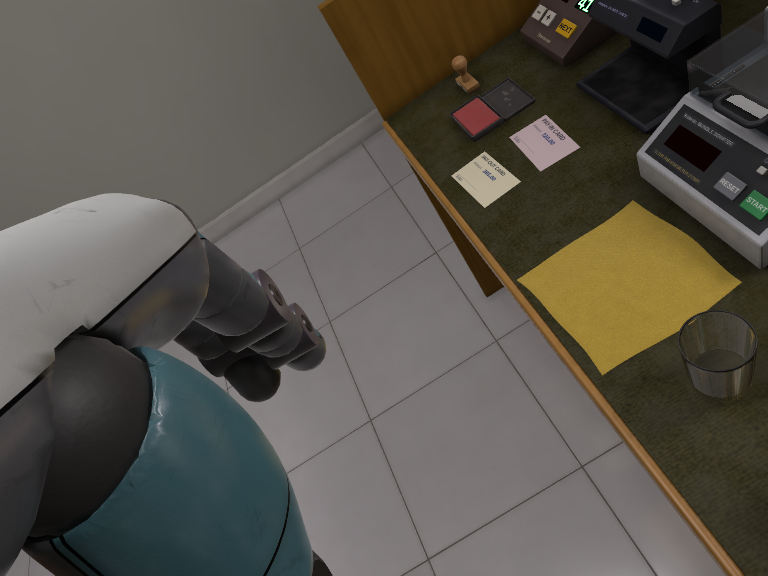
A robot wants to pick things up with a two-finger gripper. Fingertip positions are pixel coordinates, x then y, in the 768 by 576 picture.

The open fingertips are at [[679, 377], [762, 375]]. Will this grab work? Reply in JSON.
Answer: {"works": true}

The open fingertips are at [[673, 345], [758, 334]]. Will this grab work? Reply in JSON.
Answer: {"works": true}

